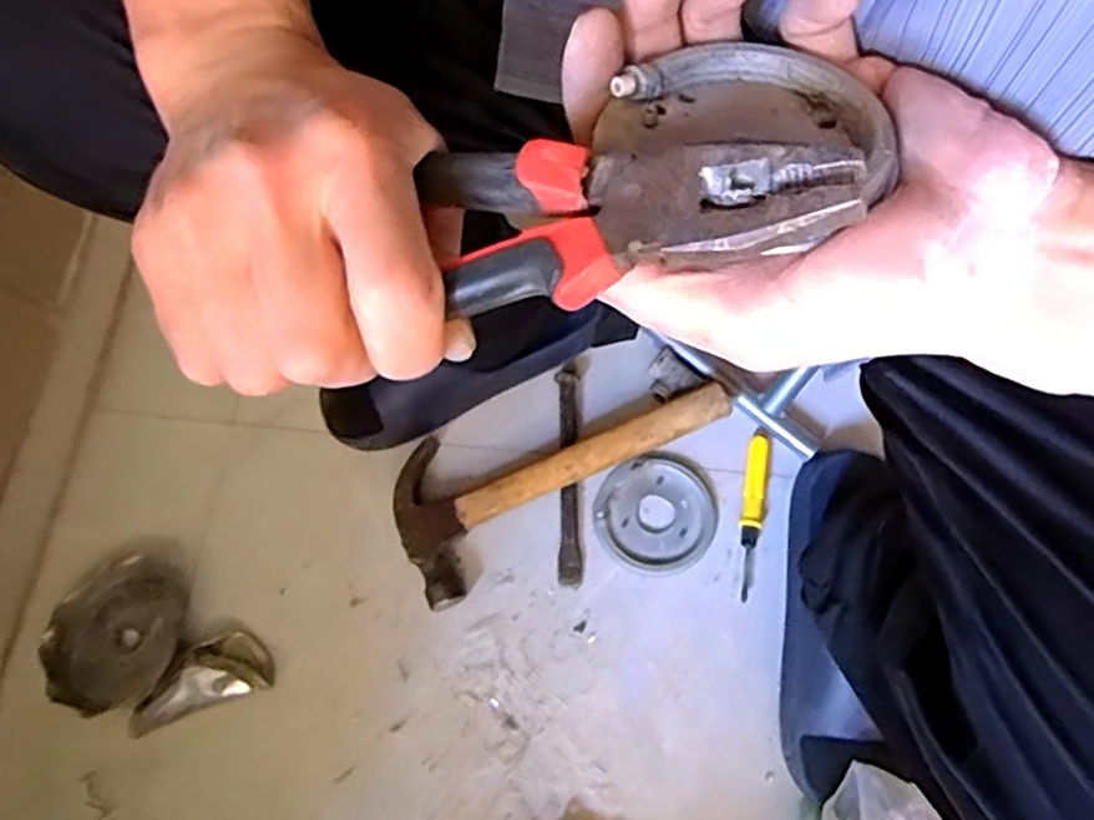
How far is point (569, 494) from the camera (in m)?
0.68
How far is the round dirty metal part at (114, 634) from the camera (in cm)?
65.0
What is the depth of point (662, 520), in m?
0.66
